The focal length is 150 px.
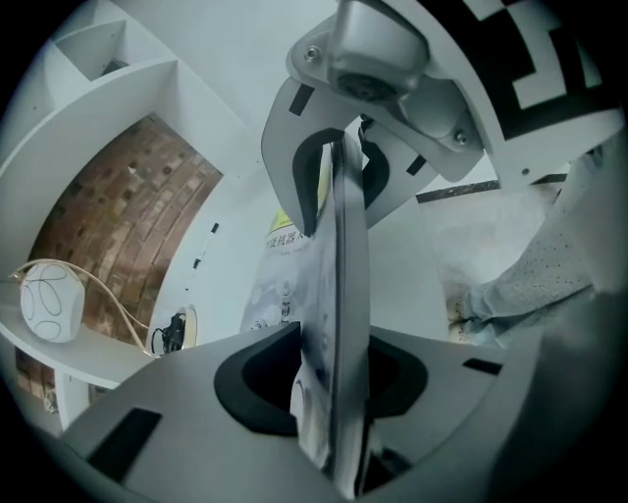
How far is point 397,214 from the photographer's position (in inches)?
5.73

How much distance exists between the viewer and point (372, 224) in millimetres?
123

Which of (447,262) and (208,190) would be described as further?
(447,262)

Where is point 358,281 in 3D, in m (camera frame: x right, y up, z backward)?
(0.020, -0.015, -0.069)

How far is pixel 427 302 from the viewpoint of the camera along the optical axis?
9.7cm

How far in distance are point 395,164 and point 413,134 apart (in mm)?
24

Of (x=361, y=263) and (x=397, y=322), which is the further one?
(x=397, y=322)

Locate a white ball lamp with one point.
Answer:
[48,300]

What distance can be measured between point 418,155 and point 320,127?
66mm

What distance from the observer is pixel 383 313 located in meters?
0.11

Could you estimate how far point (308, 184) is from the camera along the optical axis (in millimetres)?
112

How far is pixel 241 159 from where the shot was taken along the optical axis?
1.604ft

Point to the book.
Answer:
(336,296)

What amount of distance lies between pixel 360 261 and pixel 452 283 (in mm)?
925

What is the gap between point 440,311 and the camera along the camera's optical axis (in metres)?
0.09

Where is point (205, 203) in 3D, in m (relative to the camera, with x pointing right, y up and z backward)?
(-0.408, 0.170, -0.461)

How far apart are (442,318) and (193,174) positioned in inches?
31.78

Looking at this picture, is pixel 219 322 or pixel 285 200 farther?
pixel 219 322

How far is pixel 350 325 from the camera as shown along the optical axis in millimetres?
61
